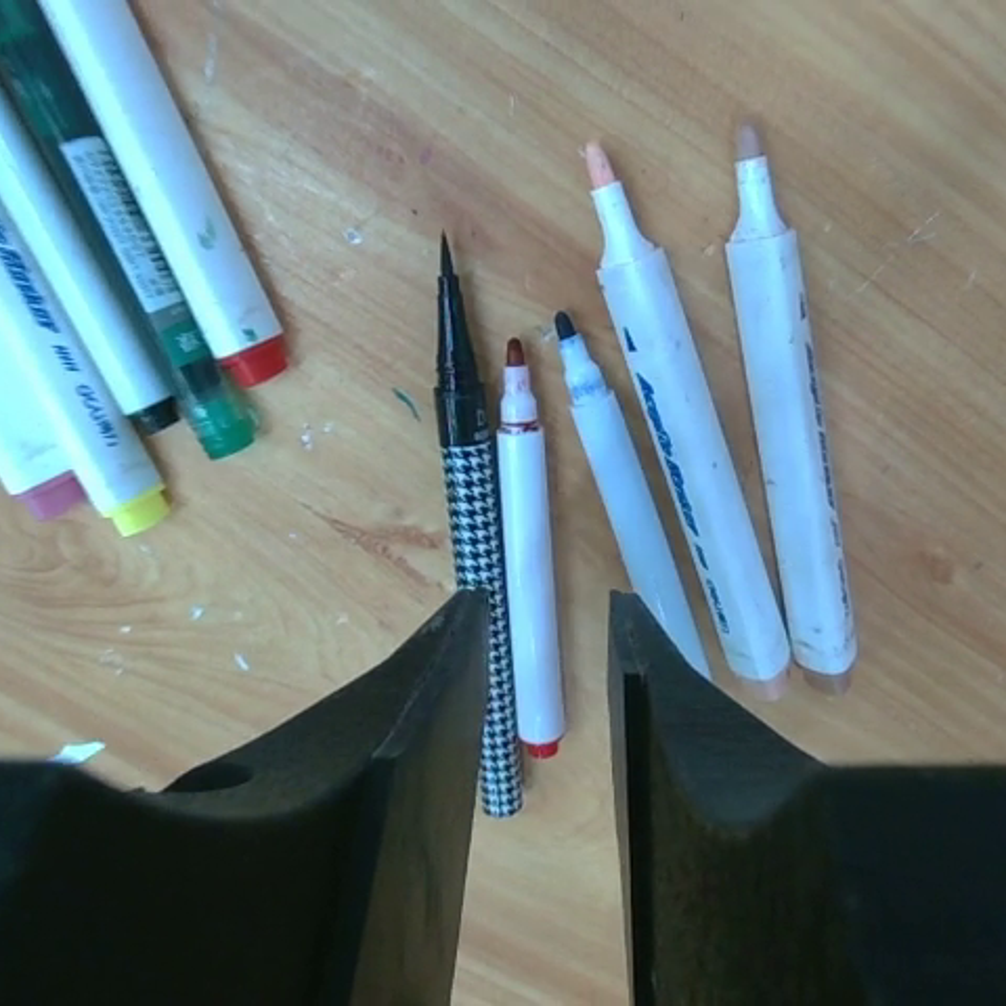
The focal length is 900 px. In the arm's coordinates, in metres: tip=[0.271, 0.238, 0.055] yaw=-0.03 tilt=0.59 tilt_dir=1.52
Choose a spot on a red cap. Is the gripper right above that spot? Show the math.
Red cap: pixel (254, 365)
Spot straight below the gripper: (550, 555)
Error right in the picture ≈ -0.054 m
Error up in the picture ≈ 0.038 m
Picture right, in the arm's axes = (cos(yaw), sin(yaw)) = (cos(-0.03), sin(-0.03)) = (1.000, -0.030)
Picture up, in the arm's axes = (-sin(yaw), cos(yaw)) = (0.030, 1.000)
Move = error right * picture right + error up * picture up = -0.054 * (1.000, -0.030) + 0.038 * (0.030, 1.000) = (-0.053, 0.040) m
New position = tip + move = (0.271, 0.238) + (-0.053, 0.040) = (0.218, 0.278) m
Length of the move = sqrt((-0.053)^2 + 0.040^2) = 0.066 m
Lined up (within 0.02 m)? 0.066 >= 0.02, so no
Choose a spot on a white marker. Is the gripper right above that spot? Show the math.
White marker: pixel (638, 281)
Spot straight below the gripper: (550, 555)
Error right in the picture ≈ 0.015 m
Error up in the picture ≈ 0.052 m
Picture right, in the arm's axes = (cos(yaw), sin(yaw)) = (cos(-0.03), sin(-0.03)) = (1.000, -0.030)
Picture up, in the arm's axes = (-sin(yaw), cos(yaw)) = (0.030, 1.000)
Move = error right * picture right + error up * picture up = 0.015 * (1.000, -0.030) + 0.052 * (0.030, 1.000) = (0.017, 0.052) m
New position = tip + move = (0.271, 0.238) + (0.017, 0.052) = (0.288, 0.290) m
Length of the move = sqrt(0.017^2 + 0.052^2) = 0.055 m
Lined up (within 0.02 m)? 0.055 >= 0.02, so no
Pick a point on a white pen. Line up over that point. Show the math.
White pen: pixel (759, 246)
Spot straight below the gripper: (550, 555)
Error right in the picture ≈ 0.036 m
Error up in the picture ≈ 0.059 m
Picture right, in the arm's axes = (cos(yaw), sin(yaw)) = (cos(-0.03), sin(-0.03)) = (1.000, -0.030)
Picture up, in the arm's axes = (-sin(yaw), cos(yaw)) = (0.030, 1.000)
Move = error right * picture right + error up * picture up = 0.036 * (1.000, -0.030) + 0.059 * (0.030, 1.000) = (0.038, 0.058) m
New position = tip + move = (0.271, 0.238) + (0.038, 0.058) = (0.309, 0.296) m
Length of the move = sqrt(0.038^2 + 0.058^2) = 0.069 m
Lined up to begin with (within 0.02 m)? 0.069 >= 0.02, so no
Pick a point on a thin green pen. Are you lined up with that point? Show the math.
Thin green pen: pixel (76, 151)
Spot straight below the gripper: (550, 555)
Error right in the picture ≈ -0.079 m
Error up in the picture ≈ 0.075 m
Picture right, in the arm's axes = (cos(yaw), sin(yaw)) = (cos(-0.03), sin(-0.03)) = (1.000, -0.030)
Picture up, in the arm's axes = (-sin(yaw), cos(yaw)) = (0.030, 1.000)
Move = error right * picture right + error up * picture up = -0.079 * (1.000, -0.030) + 0.075 * (0.030, 1.000) = (-0.077, 0.077) m
New position = tip + move = (0.271, 0.238) + (-0.077, 0.077) = (0.194, 0.315) m
Length of the move = sqrt((-0.077)^2 + 0.077^2) = 0.109 m
Lined up (within 0.02 m)? 0.109 >= 0.02, so no
